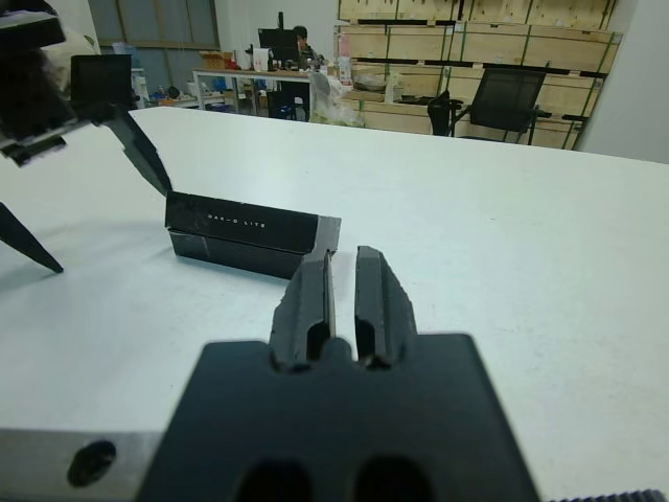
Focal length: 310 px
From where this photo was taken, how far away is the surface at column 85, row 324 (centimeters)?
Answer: Somewhere near 17.3 cm.
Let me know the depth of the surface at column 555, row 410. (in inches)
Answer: Looks like 5.7 in.
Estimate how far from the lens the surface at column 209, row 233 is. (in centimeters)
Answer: Approximately 21.9 cm.
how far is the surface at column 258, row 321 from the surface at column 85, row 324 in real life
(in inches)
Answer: I'd say 3.8 in.
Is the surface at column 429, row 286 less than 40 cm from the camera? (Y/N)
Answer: Y
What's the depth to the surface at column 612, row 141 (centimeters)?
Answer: 196.3 cm, roughly.
